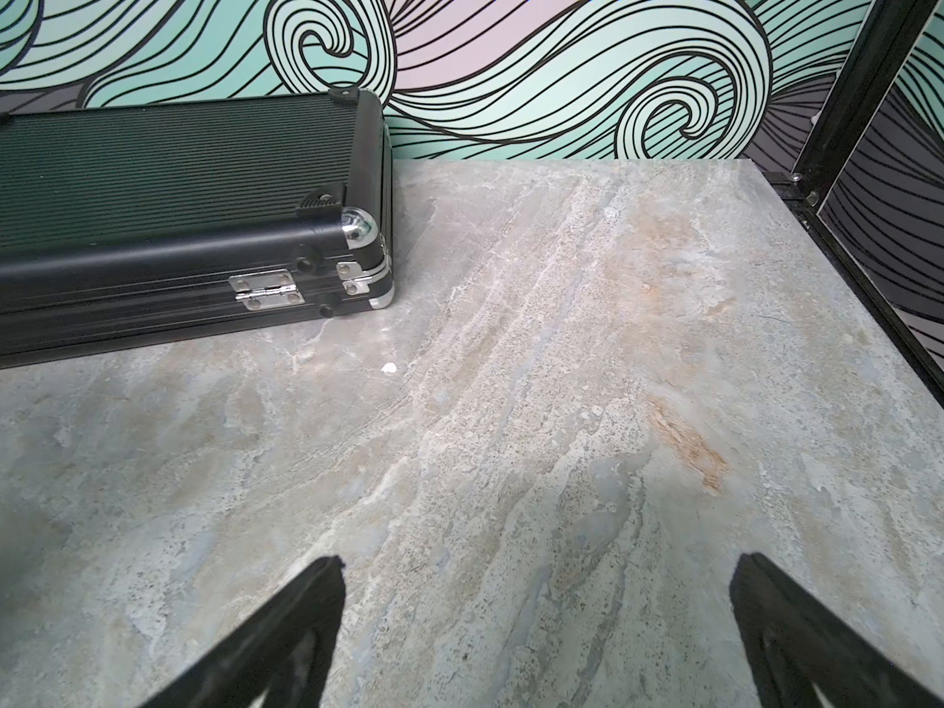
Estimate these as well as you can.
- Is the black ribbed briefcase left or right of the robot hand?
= left
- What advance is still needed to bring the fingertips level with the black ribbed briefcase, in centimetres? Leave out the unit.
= 15.5
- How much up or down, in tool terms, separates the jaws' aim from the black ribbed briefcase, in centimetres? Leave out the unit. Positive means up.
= 4.8
